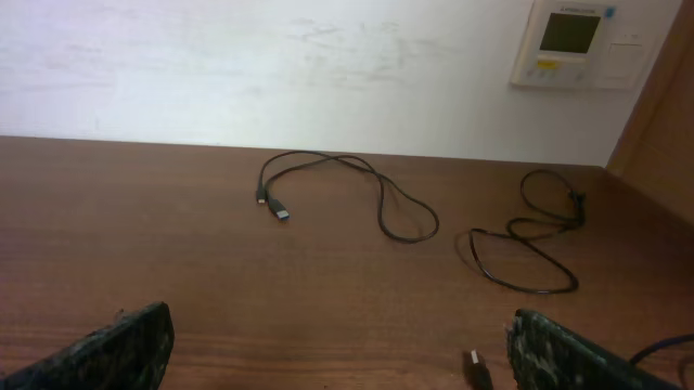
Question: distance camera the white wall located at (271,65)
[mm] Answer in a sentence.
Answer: The white wall located at (271,65) has a depth from the camera of 555 mm.

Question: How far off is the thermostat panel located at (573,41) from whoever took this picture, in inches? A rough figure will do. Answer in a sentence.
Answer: In camera coordinates, the thermostat panel located at (573,41) has a depth of 22 in.

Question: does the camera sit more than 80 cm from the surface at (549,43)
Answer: Nope

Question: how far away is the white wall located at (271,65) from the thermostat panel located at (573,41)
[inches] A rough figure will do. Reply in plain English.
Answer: Straight-line distance, the thermostat panel located at (573,41) to the white wall located at (271,65): 19 in.

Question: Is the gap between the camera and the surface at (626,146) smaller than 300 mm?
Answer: Nope

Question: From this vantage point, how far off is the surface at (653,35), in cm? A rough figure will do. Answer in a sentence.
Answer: From the lens, the surface at (653,35) is about 55 cm away.

